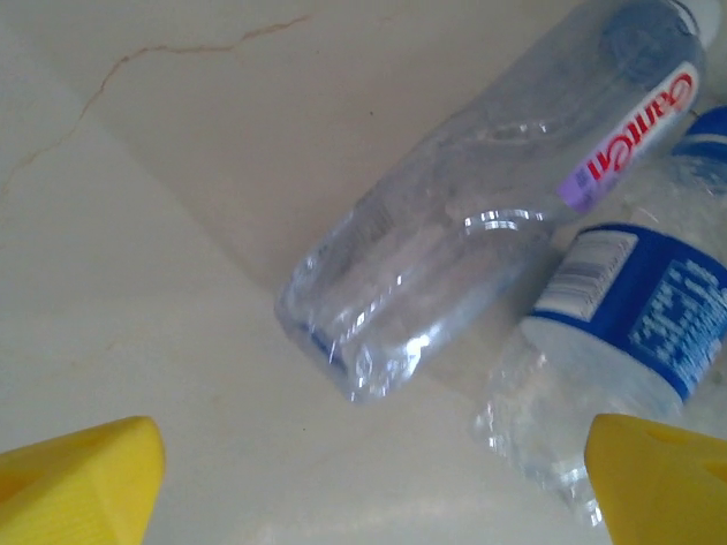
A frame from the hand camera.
Please estimate how far the surface at (517, 36) lies from the surface at (224, 369). Spell it out.

Eighteen centimetres

What is the distance between the surface at (642, 335) and the surface at (714, 292), measured point to point? Spell it out.

Three centimetres

What's the camera depth reading for the surface at (224, 369)? Spell it out.

Seventeen centimetres

Report the depth value at the surface at (32, 25). Spell it out.

Sixteen centimetres

From the camera's point of view, is the surface at (642, 335) or the surface at (163, 204) farther away?

The surface at (163, 204)

Is the surface at (517, 36) or is the surface at (580, 342) the farther one from the camera?

The surface at (517, 36)

